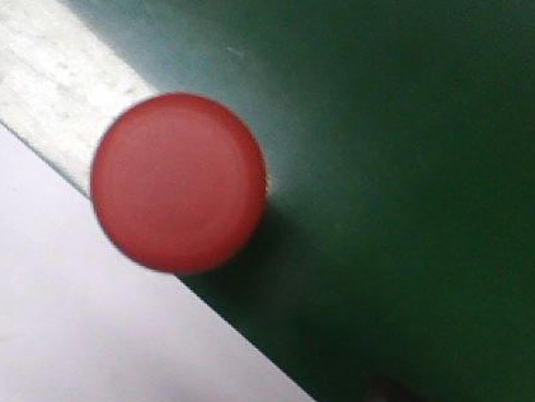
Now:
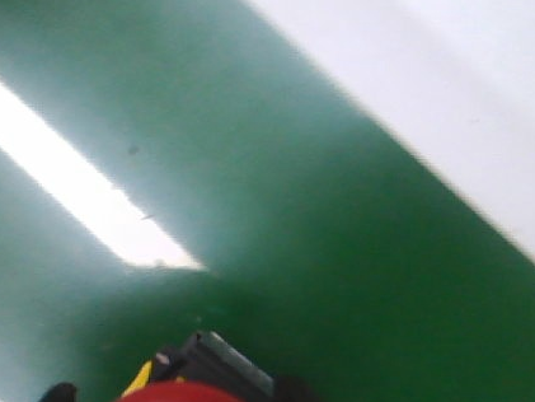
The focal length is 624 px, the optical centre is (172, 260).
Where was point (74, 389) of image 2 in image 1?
on the gripper
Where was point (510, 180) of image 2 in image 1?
out of view
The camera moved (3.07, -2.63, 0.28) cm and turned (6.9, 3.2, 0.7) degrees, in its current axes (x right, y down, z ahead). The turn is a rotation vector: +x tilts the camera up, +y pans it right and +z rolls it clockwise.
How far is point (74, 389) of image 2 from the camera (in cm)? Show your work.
Same point in image 1: it moves with the camera, so can't triangulate
Depth by eye ≈ 11.3 cm
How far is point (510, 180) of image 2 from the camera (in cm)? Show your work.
Same point in image 1: out of view, so can't triangulate
Depth by eye ≈ 27.8 cm
